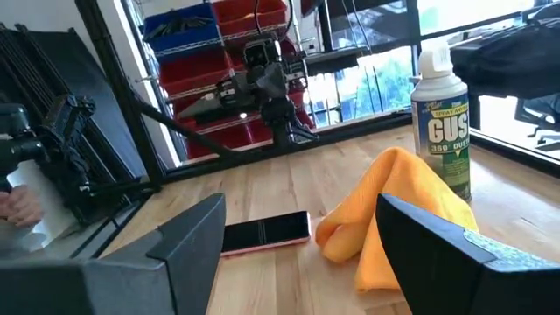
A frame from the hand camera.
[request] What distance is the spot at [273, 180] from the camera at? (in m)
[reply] 0.61 metres.
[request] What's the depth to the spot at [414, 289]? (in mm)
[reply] 80 millimetres.
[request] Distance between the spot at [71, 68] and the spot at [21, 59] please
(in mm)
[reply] 313 millimetres.
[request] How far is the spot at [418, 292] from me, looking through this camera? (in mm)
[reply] 78 millimetres.
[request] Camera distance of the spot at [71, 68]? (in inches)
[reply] 84 inches.
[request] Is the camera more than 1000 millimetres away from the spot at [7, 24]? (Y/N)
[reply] Y.
